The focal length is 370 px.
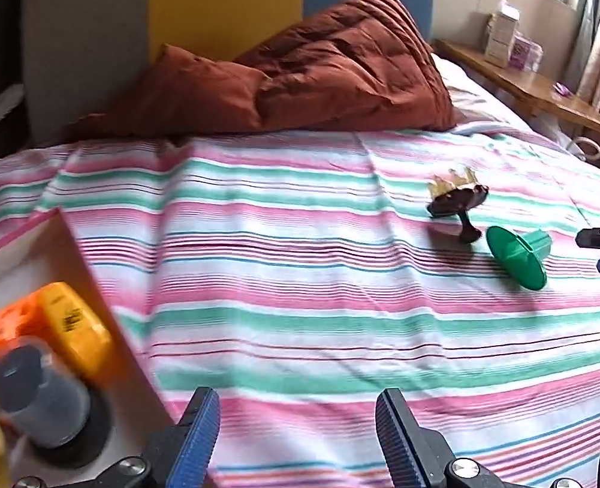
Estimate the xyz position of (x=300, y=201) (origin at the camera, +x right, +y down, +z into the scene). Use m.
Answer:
(0.000, -0.039, 0.338)

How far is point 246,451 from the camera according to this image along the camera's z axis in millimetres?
168

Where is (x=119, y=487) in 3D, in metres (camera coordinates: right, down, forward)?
(-0.038, 0.048, 0.057)

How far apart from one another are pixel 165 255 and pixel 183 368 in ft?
0.329

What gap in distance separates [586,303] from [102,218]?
0.477 m

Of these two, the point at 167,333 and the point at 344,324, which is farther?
the point at 344,324

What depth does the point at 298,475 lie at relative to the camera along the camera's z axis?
0.524ft

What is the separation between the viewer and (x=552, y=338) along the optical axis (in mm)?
252

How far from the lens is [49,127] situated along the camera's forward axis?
32.29 inches

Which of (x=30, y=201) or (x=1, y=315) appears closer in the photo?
(x=1, y=315)

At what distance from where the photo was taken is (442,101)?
0.502 metres

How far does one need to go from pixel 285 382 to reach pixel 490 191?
1.137ft

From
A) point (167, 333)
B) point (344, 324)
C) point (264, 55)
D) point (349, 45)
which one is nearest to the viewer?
point (167, 333)

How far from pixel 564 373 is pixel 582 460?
0.247ft

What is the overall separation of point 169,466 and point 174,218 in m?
0.255

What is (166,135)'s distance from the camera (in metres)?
0.410

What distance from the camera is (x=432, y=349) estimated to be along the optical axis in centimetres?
22.9

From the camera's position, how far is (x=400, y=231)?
1.038ft

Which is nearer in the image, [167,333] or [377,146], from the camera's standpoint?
[167,333]

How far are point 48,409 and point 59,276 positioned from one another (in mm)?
148

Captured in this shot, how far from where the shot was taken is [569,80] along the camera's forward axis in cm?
123.3

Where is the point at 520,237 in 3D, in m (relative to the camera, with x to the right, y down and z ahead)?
(0.198, -0.012, 0.291)

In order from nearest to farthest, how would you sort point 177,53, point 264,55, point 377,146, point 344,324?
point 344,324 → point 177,53 → point 377,146 → point 264,55
